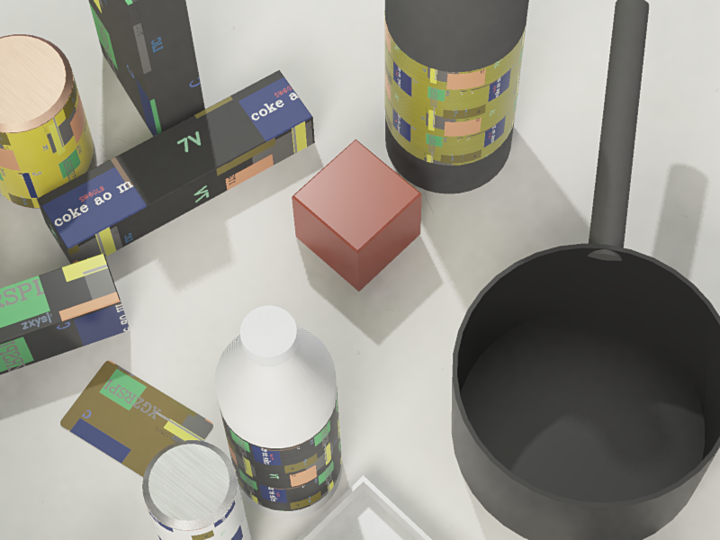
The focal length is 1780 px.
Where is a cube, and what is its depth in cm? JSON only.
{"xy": [357, 214], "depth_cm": 114.8}
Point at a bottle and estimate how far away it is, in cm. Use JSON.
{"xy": [280, 414], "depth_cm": 97.9}
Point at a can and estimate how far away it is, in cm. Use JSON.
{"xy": [194, 494], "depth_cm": 98.8}
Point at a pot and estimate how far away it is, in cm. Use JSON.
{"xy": [590, 364], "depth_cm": 116.0}
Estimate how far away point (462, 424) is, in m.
1.057
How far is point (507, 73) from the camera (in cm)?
110.8
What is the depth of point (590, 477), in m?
1.126
